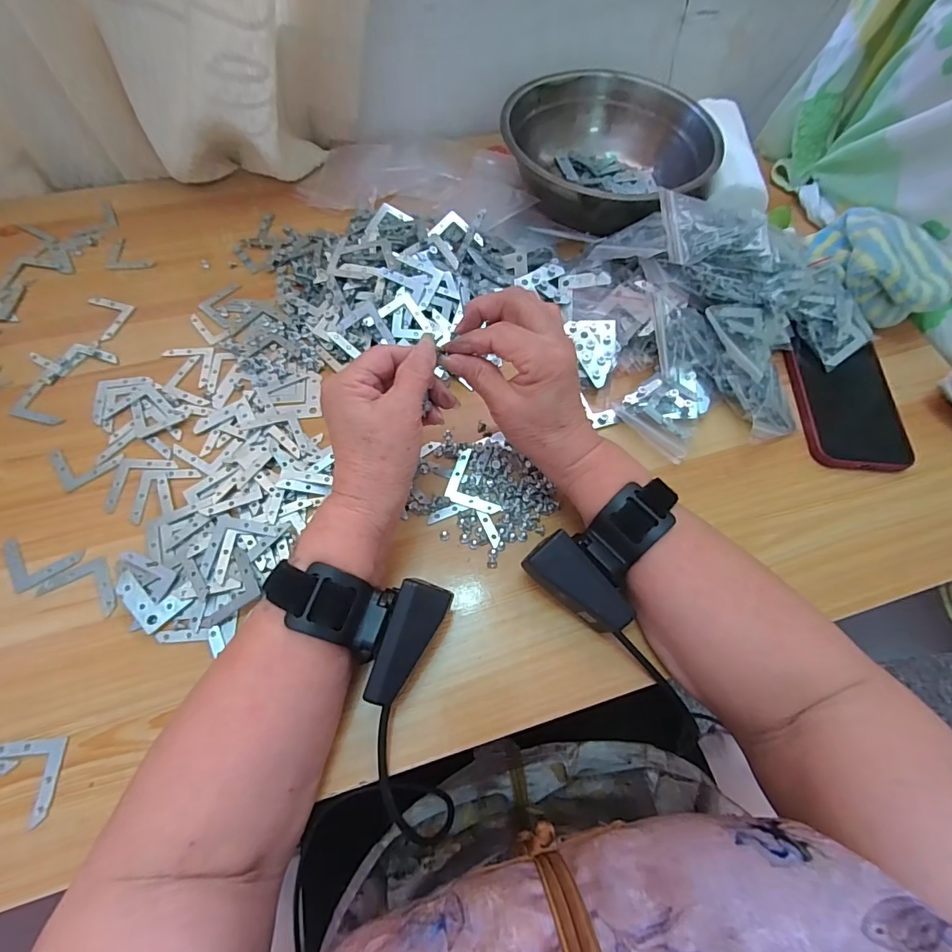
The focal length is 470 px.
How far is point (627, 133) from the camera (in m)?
0.448
